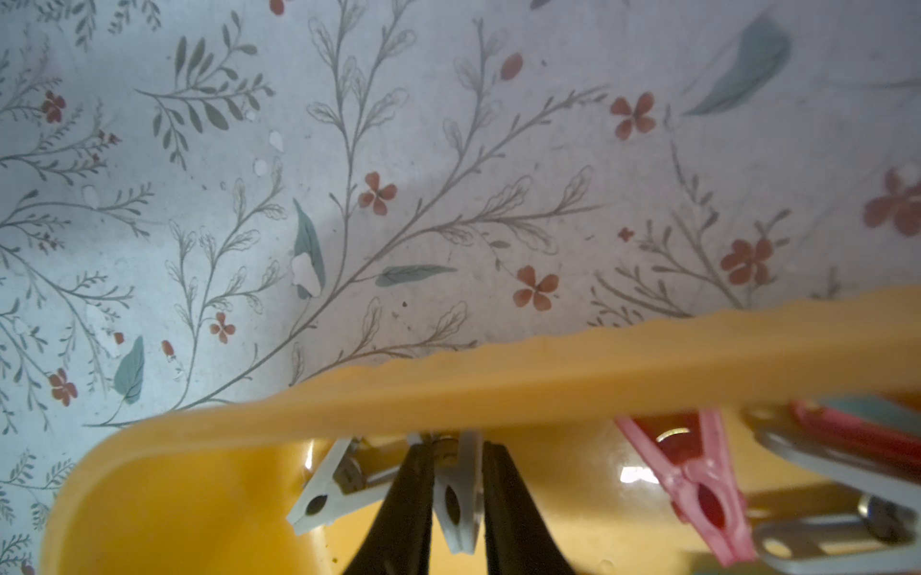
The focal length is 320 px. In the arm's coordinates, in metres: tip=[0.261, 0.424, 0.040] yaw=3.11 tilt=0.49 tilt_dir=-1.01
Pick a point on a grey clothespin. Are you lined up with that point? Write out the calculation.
Grey clothespin: at (461, 499)
Going straight down, the gripper lands at: (459, 463)
Offset right in the image ~ 0.001 m
Offset up in the image ~ -0.009 m
Image right, in the arm's axes = (cos(yaw), sin(yaw)) = (cos(3.11), sin(3.11)) = (-1.000, 0.032)
Image up, in the arm's axes = (-sin(yaw), cos(yaw)) = (-0.032, -1.000)
Move = offset right * image right + offset up * image up = 0.001 * (-1.000, 0.032) + (-0.009) * (-0.032, -1.000) = (-0.001, 0.009) m
Target = tip + move = (0.261, 0.424) + (-0.001, 0.009) = (0.260, 0.433) m
Length of the move = sqrt((-0.001)**2 + 0.009**2) = 0.009 m
Lined up (within 0.02 m)? 0.009 < 0.02, so yes
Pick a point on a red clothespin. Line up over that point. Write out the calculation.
Red clothespin: at (698, 478)
Going straight down, the gripper lands at: (459, 463)
Offset right in the image ~ 0.063 m
Offset up in the image ~ 0.004 m
Image right, in the arm's axes = (cos(yaw), sin(yaw)) = (cos(3.11), sin(3.11)) = (-1.000, 0.032)
Image up, in the arm's axes = (-sin(yaw), cos(yaw)) = (-0.032, -1.000)
Move = offset right * image right + offset up * image up = 0.063 * (-1.000, 0.032) + 0.004 * (-0.032, -1.000) = (-0.063, -0.002) m
Target = tip + move = (0.261, 0.424) + (-0.063, -0.002) = (0.198, 0.422) m
Length of the move = sqrt((-0.063)**2 + (-0.002)**2) = 0.063 m
Lined up before the move (within 0.02 m)? 0.063 >= 0.02, so no
